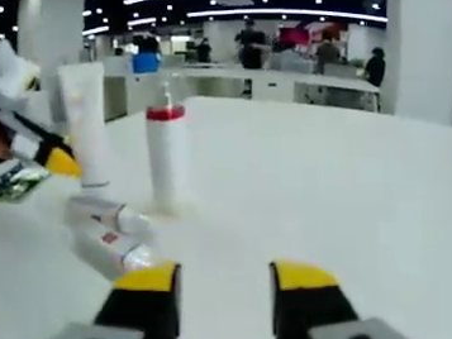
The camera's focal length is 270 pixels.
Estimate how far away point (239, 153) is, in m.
0.526
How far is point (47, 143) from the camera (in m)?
0.271
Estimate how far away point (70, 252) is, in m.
0.239
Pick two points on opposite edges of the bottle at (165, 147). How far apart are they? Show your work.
True span ≈ 4.5 cm
Endpoints: (148, 149), (187, 145)
Apparent span = √((187 − 148)² + (149 − 145)²) = 39 px
